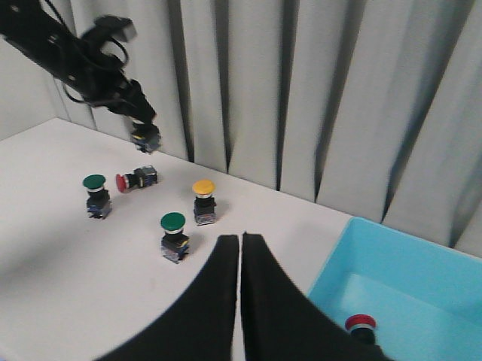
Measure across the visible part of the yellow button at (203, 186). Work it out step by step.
Physical size: about 3.8 cm
Edges: (193, 186), (215, 186)
Size in the image = 215 - 193 = 22 px
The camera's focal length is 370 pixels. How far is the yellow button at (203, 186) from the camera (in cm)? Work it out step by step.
Depth = focal length * physical size / size in the image = 370 * 3.8 / 22 = 63.9 cm
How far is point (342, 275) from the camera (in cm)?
56.3
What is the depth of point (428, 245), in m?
0.501
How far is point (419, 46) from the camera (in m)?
0.501
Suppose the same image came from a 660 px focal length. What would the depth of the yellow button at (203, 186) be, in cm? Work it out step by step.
Depth = focal length * physical size / size in the image = 660 * 3.8 / 22 = 114.0 cm
